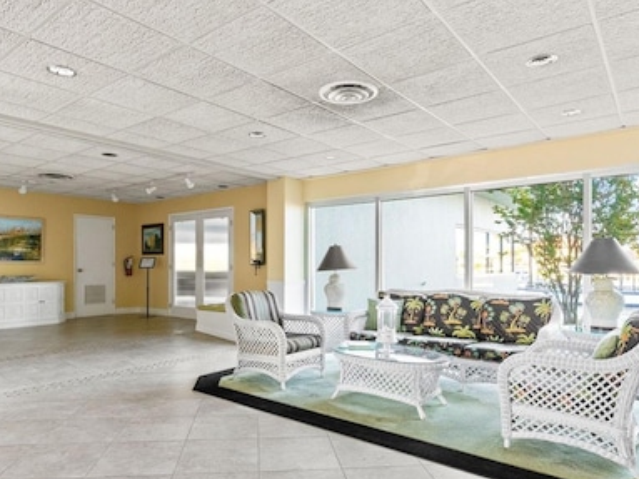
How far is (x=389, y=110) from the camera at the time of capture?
4.43 meters

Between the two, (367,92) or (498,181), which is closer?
(367,92)

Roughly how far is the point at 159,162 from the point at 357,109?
3.35m

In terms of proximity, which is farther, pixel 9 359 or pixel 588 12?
pixel 9 359

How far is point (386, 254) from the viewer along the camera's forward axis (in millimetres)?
7200

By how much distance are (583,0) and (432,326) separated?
3.40 meters

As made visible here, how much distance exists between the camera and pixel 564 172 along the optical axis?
5.46 m

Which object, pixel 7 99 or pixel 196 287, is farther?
pixel 196 287

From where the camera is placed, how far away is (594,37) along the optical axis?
306 centimetres

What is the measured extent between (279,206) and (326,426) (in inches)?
185

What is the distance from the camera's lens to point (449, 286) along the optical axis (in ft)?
20.9

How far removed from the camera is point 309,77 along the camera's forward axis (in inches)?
142

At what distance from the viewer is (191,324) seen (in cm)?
922

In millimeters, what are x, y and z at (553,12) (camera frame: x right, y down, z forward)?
(1287, -1248, 2754)

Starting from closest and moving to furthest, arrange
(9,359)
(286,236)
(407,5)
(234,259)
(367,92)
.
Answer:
(407,5), (367,92), (9,359), (286,236), (234,259)

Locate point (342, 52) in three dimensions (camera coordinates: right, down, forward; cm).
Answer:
(15, -122, 320)

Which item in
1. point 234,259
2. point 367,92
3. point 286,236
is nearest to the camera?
point 367,92

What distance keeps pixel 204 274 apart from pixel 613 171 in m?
7.28

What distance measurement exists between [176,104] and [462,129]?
2.88 m

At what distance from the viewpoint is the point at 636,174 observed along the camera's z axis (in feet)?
16.9

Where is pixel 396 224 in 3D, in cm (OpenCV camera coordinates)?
(114, -21, 716)

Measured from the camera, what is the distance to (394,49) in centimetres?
317

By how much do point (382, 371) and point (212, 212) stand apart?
647cm
